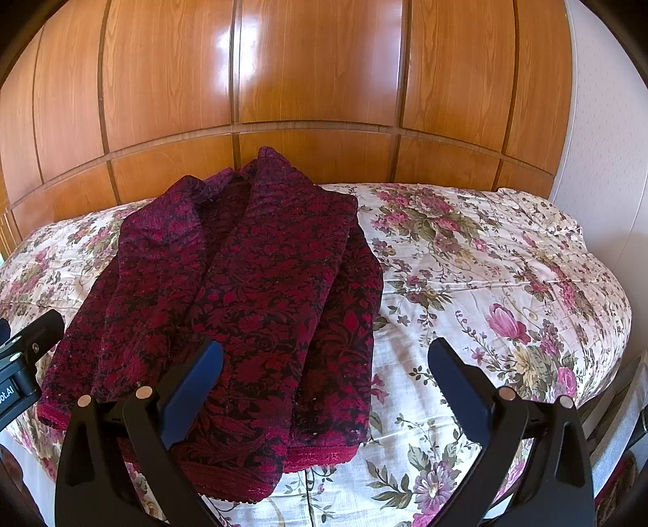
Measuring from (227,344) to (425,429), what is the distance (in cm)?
16.1

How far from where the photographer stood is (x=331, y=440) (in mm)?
109

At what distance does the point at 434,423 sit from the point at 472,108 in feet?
2.370

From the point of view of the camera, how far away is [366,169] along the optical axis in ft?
1.923

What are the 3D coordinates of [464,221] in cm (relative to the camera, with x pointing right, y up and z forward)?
(28.8, 10.4, 45.1)

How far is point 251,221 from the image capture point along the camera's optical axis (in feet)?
0.994

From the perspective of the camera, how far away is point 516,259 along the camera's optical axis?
365 millimetres

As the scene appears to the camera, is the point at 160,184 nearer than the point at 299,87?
No

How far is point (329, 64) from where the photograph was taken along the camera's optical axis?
405mm

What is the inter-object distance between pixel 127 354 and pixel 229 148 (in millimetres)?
514

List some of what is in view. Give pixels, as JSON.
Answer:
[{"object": "white wall", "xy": [600, 122]}]

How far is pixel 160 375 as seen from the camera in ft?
0.352

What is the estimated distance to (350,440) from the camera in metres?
0.112

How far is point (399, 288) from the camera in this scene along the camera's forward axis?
0.277 m

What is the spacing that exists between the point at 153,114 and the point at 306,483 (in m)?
0.714

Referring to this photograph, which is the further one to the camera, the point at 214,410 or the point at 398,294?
the point at 398,294

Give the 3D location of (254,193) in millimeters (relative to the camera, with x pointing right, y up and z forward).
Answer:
(-108, 117, 351)

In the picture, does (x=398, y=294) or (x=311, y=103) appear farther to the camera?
(x=311, y=103)
